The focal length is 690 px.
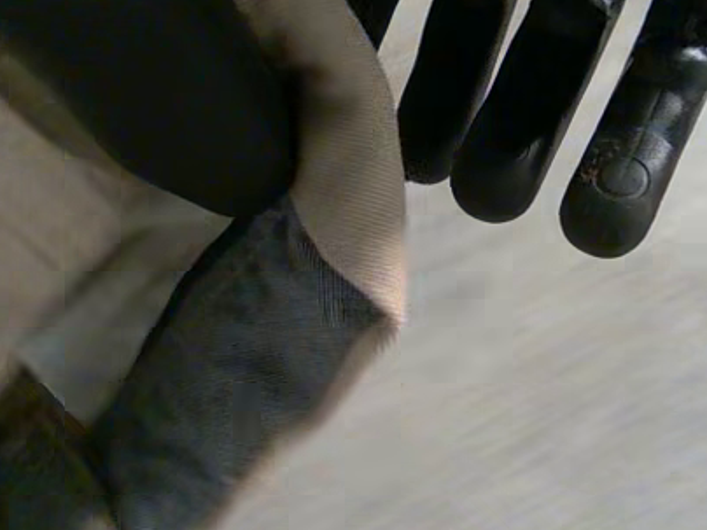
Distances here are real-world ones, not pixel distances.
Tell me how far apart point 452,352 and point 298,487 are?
0.15 metres

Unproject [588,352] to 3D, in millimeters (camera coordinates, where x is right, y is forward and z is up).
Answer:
(180, 521, -67)

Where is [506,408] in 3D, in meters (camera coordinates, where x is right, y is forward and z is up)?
(0.116, 0.521, -0.108)

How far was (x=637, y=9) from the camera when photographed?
578 mm

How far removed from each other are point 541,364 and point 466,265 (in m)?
0.10

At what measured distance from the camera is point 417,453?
1.716 ft

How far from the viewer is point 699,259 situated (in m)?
0.52

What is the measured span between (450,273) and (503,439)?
0.434 feet

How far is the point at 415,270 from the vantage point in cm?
54.8

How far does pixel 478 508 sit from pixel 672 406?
6.46 inches

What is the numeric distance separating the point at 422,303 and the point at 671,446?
0.21 m

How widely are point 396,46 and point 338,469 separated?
1.153 feet

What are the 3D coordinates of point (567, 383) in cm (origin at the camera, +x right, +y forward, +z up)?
(16.3, 51.9, -9.0)

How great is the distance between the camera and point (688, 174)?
0.54 metres

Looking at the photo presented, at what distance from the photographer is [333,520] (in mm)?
522

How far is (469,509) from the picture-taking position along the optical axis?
1.679ft

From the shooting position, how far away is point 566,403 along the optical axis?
51.7 cm

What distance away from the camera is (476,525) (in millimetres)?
509
